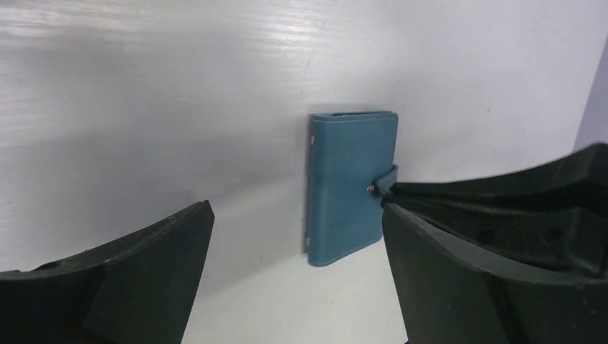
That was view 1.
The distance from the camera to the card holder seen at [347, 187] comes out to 215 mm.
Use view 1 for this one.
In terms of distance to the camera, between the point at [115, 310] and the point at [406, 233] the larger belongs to the point at [406, 233].
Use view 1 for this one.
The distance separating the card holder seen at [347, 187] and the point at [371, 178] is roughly 23 mm.
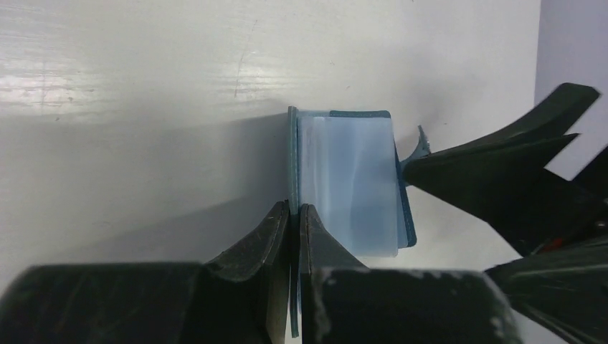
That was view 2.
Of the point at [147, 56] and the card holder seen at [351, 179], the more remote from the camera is the card holder seen at [351, 179].
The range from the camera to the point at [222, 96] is 161 mm.
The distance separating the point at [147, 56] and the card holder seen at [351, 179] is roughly 133 mm.
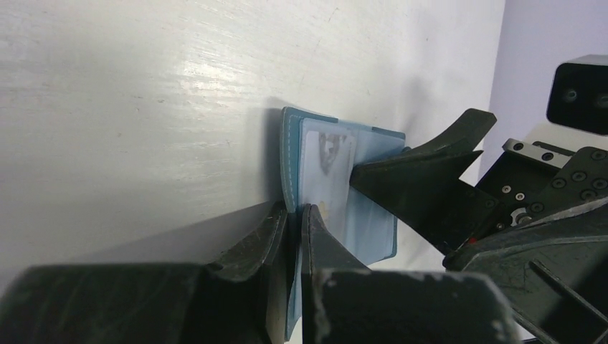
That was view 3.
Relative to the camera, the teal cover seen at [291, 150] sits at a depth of 140 mm.
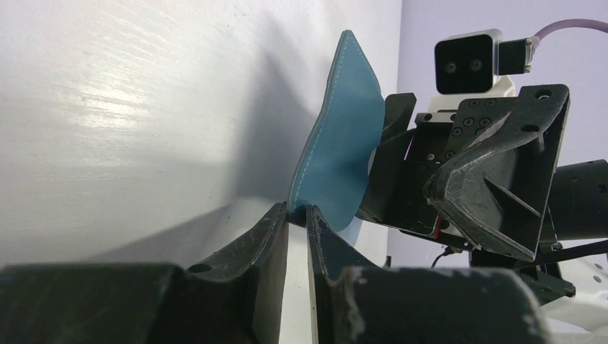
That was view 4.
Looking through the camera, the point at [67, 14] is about 86 mm away.
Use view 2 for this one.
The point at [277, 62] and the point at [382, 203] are 113 mm apart.
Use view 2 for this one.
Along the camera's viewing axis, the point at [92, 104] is 125 mm out.
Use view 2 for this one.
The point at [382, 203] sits 212 mm from the camera.
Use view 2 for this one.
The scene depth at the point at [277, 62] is 182 mm.
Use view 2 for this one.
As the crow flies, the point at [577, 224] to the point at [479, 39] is 278 mm.
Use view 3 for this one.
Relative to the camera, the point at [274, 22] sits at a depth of 132 mm.
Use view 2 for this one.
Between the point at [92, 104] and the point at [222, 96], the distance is 58 mm.
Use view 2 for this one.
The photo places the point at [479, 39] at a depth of 365 mm.
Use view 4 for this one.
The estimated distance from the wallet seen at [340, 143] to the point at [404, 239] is 695 mm.
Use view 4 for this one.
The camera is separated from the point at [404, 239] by 797 mm.
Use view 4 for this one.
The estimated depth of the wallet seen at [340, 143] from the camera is 166 mm.
